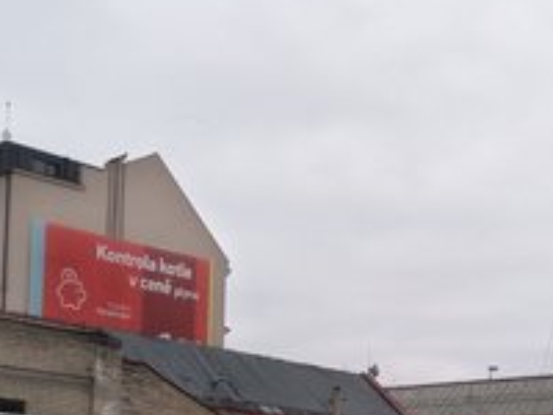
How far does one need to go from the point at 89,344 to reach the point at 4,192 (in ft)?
97.6

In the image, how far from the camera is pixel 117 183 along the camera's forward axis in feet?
204

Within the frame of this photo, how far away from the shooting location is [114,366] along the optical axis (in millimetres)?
29579

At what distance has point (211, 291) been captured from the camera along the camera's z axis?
204ft

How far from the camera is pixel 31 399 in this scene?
27.8 m

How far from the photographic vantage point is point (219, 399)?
34353mm

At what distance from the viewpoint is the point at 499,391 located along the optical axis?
6735 centimetres

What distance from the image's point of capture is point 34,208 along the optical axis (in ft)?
192

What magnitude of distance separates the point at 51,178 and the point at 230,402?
26671 mm

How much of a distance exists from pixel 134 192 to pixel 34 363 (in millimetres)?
35373

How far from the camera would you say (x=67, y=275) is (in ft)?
185

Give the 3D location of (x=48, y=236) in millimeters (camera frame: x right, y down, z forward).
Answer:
(-8231, 1063, 56224)

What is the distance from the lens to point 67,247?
2230 inches

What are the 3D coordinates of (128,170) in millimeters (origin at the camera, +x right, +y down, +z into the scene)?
(-6006, -1515, 63167)

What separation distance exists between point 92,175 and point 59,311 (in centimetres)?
810

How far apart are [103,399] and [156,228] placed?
114 ft

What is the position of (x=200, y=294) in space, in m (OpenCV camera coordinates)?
(-2.97, 3.44, 60.64)

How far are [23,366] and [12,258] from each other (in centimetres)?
2954
